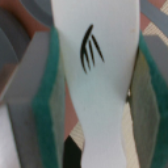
point (24, 8) depth estimate:
8.4 inches.
range to point (32, 20):
8.6 inches.
point (18, 12) / point (126, 113) distance:
8.4 inches.
point (32, 20) / point (24, 8) distance:
0.6 inches.
point (129, 141) distance from lens:
12.2 inches.
lens-to-point (18, 12) distance:
8.3 inches.
